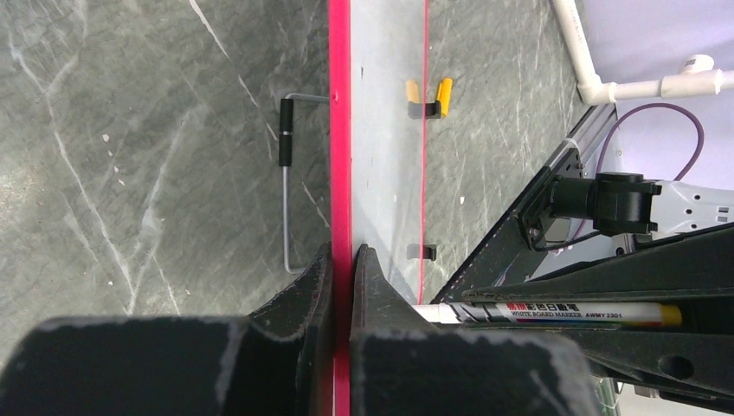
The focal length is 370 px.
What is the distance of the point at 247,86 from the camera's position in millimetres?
288

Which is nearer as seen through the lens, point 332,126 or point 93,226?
point 332,126

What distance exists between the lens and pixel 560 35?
57.6 centimetres

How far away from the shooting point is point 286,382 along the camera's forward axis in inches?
2.02

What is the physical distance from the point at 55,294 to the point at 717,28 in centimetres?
87.0

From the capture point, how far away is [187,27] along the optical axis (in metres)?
0.258

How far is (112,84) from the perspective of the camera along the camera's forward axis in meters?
0.235

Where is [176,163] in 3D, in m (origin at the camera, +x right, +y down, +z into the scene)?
(-0.134, -0.033, 0.263)

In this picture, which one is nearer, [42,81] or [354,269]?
[354,269]

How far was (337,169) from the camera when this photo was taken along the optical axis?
122mm

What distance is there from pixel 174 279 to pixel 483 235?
37.9 centimetres

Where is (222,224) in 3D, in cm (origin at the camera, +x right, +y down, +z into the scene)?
(-11.1, 1.0, 28.7)

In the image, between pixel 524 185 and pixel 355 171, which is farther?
pixel 524 185

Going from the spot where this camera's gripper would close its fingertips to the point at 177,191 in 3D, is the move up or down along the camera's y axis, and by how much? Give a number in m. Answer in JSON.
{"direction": "up", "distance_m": 0.031}

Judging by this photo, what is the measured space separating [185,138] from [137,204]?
0.056 metres

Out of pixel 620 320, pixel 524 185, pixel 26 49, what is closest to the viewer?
pixel 620 320

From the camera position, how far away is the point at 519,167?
0.543 metres

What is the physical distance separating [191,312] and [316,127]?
180 mm

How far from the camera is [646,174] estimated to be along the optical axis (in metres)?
0.773

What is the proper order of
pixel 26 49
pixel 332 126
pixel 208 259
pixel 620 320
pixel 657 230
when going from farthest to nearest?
1. pixel 657 230
2. pixel 208 259
3. pixel 26 49
4. pixel 620 320
5. pixel 332 126

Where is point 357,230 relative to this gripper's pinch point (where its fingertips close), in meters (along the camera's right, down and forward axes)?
(0.003, -0.010, -0.017)

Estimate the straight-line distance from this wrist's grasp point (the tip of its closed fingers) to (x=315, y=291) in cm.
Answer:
5.5

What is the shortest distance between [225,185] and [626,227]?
0.496 metres

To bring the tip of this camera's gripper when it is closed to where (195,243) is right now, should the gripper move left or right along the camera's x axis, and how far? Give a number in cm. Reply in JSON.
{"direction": "left", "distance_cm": 12.1}

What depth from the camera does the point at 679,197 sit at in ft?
1.459

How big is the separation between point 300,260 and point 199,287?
86 mm

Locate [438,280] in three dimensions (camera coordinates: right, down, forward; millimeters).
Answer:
(88, 85, 455)
